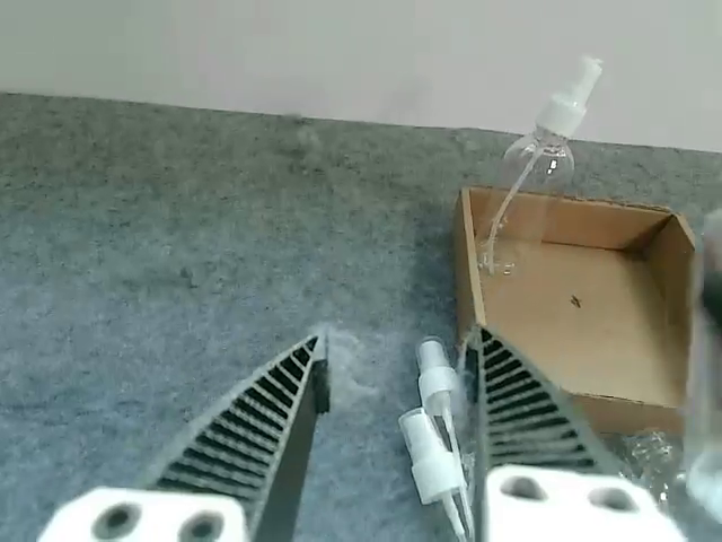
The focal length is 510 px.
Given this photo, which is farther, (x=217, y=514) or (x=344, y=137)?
(x=344, y=137)

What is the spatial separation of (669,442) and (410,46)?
13.13 inches

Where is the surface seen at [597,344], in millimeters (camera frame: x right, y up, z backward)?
(145, -46, -314)

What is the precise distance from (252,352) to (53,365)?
105 millimetres

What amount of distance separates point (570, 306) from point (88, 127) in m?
0.399

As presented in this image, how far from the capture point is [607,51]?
1.379 feet

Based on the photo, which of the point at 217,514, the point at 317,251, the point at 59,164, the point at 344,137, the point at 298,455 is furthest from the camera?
the point at 344,137

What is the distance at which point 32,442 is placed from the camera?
9.74 inches

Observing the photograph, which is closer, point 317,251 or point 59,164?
point 317,251

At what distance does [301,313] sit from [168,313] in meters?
0.079

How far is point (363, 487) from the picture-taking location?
24.6 cm

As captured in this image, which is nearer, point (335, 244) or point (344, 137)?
point (335, 244)

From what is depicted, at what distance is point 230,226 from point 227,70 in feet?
0.505

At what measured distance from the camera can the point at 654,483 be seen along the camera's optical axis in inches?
10.11

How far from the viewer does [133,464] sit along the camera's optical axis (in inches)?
9.61

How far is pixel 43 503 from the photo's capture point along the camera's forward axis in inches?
9.04

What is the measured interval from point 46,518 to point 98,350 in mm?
89

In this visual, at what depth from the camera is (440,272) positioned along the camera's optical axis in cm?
34.8

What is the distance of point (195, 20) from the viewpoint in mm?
400

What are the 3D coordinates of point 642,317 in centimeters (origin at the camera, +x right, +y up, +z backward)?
(18.3, -3.1, -33.1)

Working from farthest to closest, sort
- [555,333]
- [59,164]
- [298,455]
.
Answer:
[59,164] > [555,333] > [298,455]

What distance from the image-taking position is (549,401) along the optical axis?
9.3 centimetres

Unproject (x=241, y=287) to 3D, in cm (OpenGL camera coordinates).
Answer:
(-7.5, -1.1, -32.4)
